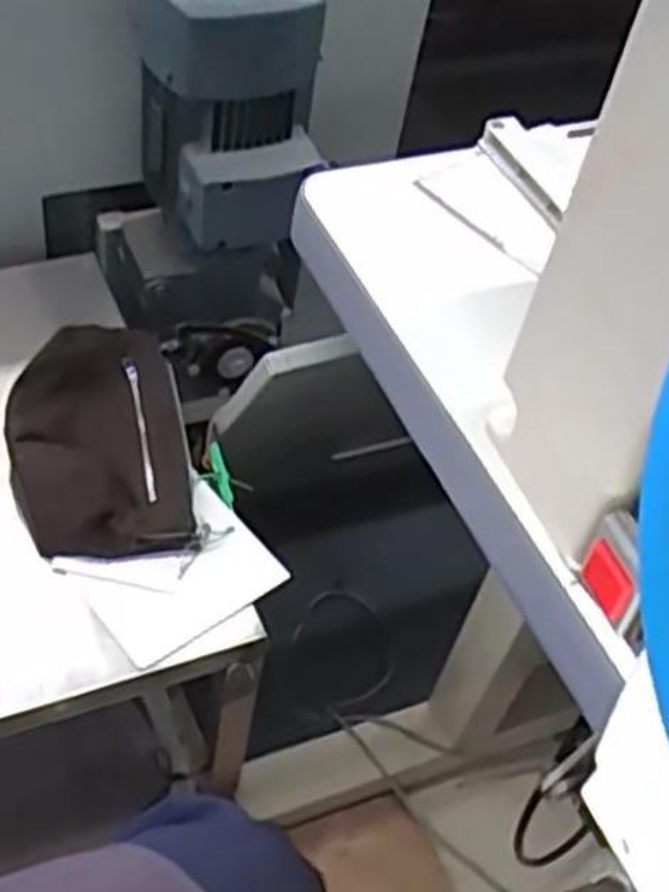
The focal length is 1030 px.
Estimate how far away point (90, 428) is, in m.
0.819
